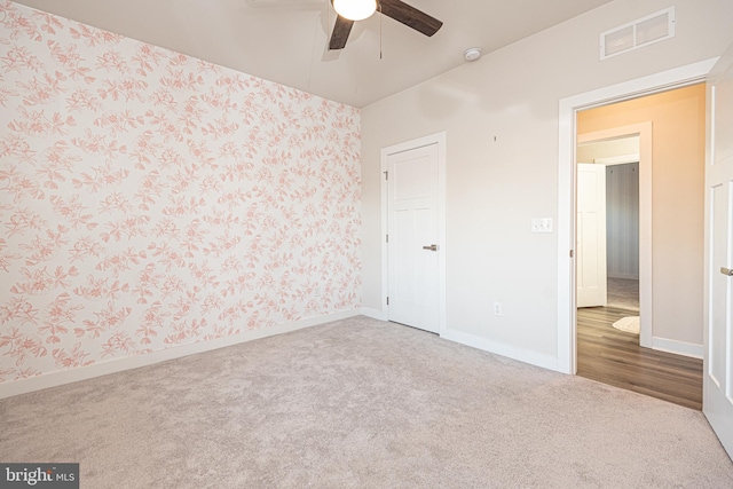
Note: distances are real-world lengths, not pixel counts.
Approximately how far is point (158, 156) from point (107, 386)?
1.92 metres

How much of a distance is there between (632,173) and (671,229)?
18.6ft

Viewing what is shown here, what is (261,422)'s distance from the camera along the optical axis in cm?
198

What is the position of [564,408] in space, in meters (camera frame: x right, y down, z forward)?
(1.26, 1.04, 2.09)

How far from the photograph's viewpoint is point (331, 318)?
165 inches

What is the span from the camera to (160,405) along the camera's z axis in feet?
7.16

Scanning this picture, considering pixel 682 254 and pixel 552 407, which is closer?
pixel 552 407

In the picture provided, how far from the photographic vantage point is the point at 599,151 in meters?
5.47

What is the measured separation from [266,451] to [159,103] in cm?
294

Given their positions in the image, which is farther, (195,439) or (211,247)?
(211,247)

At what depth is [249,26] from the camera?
2627mm

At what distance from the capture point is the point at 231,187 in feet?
11.0

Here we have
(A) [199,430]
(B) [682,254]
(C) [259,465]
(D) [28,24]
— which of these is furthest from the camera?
(B) [682,254]

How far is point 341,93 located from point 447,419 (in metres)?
3.55

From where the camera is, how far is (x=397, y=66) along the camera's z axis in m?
3.26

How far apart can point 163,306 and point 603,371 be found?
380 cm

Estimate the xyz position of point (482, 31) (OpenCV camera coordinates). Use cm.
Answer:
(95, -173, 267)

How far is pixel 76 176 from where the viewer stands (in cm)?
256

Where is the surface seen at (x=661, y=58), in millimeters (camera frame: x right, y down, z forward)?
(1940, -1220, 2156)

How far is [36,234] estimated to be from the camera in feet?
7.94

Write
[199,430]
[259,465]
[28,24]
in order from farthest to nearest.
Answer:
[28,24], [199,430], [259,465]

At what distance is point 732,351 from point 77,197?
426 cm

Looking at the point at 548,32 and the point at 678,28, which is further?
the point at 548,32
